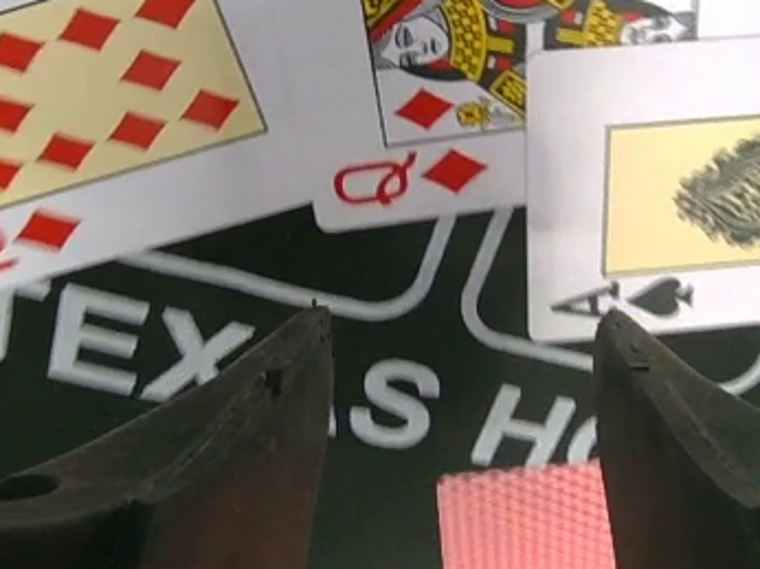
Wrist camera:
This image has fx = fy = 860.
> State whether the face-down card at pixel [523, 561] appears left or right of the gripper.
Should be right.
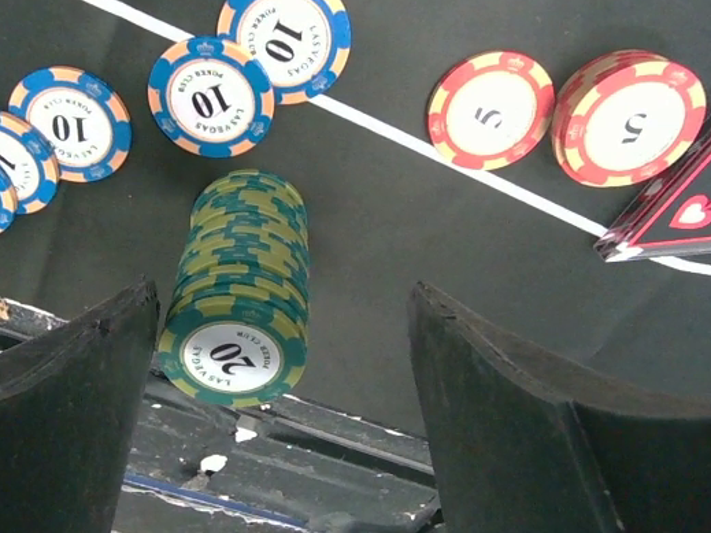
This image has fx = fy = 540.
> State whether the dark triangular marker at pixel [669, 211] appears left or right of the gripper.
Should be right.
